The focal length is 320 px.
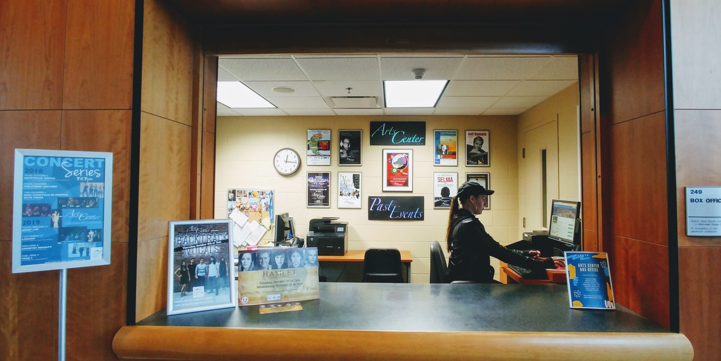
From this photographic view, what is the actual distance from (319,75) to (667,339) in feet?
9.47

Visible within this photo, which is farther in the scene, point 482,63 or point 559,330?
point 482,63

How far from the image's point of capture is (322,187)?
469cm

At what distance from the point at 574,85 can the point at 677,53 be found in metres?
1.92

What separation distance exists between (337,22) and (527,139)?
3.32 m

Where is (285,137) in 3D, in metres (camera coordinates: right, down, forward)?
(-1.06, -0.63, 4.77)

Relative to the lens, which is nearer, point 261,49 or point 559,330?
point 559,330

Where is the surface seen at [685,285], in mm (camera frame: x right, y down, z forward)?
(1327, 427, 1257)

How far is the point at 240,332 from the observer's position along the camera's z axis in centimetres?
134

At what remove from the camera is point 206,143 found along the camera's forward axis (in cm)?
183

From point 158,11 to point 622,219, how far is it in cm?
240

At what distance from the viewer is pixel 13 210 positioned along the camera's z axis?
120 centimetres

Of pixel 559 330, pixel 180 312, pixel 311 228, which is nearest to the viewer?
pixel 559 330

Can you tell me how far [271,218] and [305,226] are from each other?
0.49 m

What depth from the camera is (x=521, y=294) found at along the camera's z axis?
174 cm

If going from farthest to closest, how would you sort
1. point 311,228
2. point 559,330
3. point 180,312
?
point 311,228 → point 180,312 → point 559,330

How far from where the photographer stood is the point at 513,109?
4.11 m

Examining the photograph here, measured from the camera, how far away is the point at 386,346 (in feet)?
4.15

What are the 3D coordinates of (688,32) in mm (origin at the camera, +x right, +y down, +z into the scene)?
(1372, -618, 1273)

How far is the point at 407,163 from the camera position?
4.57 meters

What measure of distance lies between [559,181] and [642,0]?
7.25 feet

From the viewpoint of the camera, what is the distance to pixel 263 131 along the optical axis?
15.7ft

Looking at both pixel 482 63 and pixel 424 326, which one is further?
pixel 482 63
